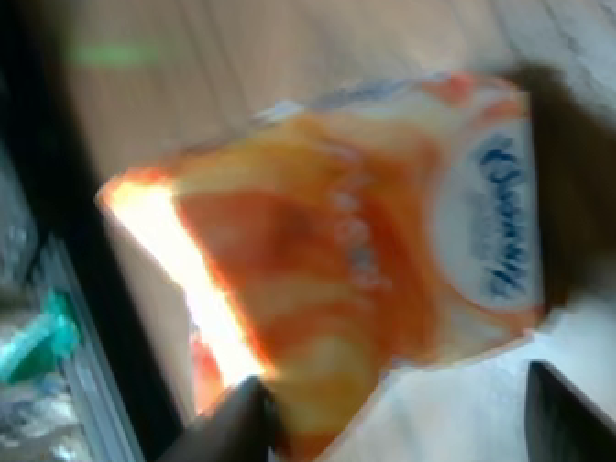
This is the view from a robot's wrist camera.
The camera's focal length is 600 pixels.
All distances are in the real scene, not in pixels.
Measure point 376,189 to point 464,2, straight line.

0.052 metres

By how much does the camera's distance to point 136,39 exceed its distance to point 288,259?

0.148 metres

In this picture, how far from the camera is point 88,244?

0.290 metres

Guess how far point 464,2 is from the lens.

0.119 metres

Depth to point 501,237, please.

0.105 metres

quick q: point 85,65 under 0.2 metres from the cam? Yes or no?

No

Camera distance of point 376,189?

0.095 metres

